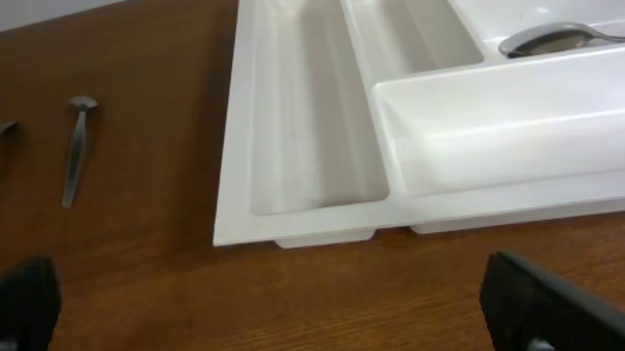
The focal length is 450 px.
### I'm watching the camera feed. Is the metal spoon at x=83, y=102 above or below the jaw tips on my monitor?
The metal spoon at x=83, y=102 appears above the jaw tips in the image.

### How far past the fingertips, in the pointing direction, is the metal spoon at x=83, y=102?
30.3 cm from the fingertips.

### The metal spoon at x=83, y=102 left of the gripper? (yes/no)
Yes

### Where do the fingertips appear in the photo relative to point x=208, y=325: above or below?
In the photo, the fingertips are above point x=208, y=325.

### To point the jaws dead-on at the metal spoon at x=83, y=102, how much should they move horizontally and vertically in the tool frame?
The gripper should go 17.5 cm to the left and 9.5 cm down.

